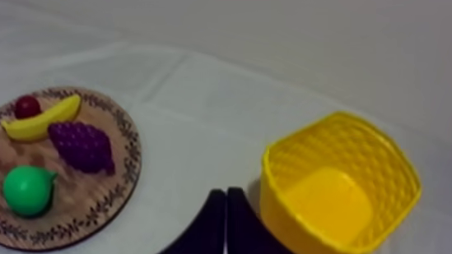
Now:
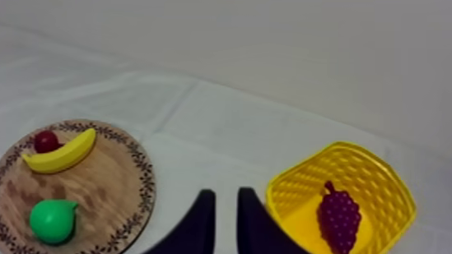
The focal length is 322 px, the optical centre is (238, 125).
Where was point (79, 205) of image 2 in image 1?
[58, 175]
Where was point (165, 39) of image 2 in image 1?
[158, 7]
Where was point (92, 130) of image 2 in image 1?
[77, 97]
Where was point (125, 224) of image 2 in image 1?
[107, 196]
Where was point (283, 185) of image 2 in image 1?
[280, 155]
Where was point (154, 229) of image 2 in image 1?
[138, 202]
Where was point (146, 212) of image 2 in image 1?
[130, 183]
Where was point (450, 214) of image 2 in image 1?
[451, 199]
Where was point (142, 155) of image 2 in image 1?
[128, 124]
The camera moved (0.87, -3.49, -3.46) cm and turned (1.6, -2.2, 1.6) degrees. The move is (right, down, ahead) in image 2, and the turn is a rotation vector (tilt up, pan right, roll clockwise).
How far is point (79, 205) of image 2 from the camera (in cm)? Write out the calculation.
In image 1: (58, 175)
Lens distortion: too large to triangulate
Depth ≈ 44.1 cm
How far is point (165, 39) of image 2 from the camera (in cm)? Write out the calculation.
In image 1: (158, 7)
Lens distortion: too large to triangulate
Depth ≈ 67.0 cm
